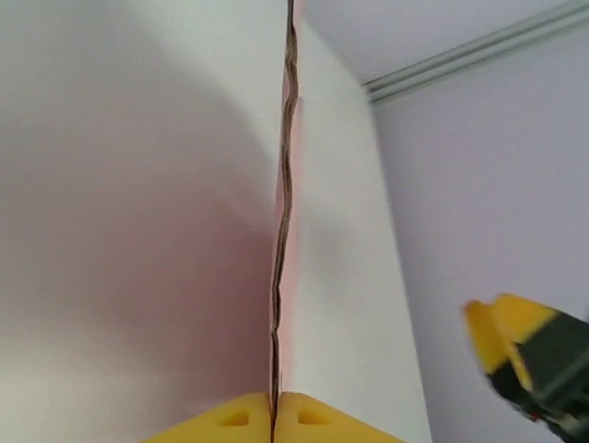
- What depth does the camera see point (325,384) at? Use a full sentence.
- Point (325,384) lies at roughly 443 millimeters from the camera.
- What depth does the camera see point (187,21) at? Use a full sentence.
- Point (187,21) lies at roughly 388 millimeters from the camera.
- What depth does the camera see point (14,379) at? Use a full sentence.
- Point (14,379) lies at roughly 194 millimeters from the camera.
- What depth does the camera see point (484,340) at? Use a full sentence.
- Point (484,340) lies at roughly 432 millimeters from the camera.
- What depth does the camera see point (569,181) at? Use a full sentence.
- Point (569,181) lies at roughly 709 millimeters from the camera.
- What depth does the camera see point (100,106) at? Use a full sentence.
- Point (100,106) lies at roughly 280 millimeters from the camera.
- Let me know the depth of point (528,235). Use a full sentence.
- From the viewpoint of this photo, point (528,235) is 716 millimeters away.
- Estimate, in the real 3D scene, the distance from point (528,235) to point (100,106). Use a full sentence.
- The direct distance between point (528,235) and point (100,106) works out to 630 millimeters.
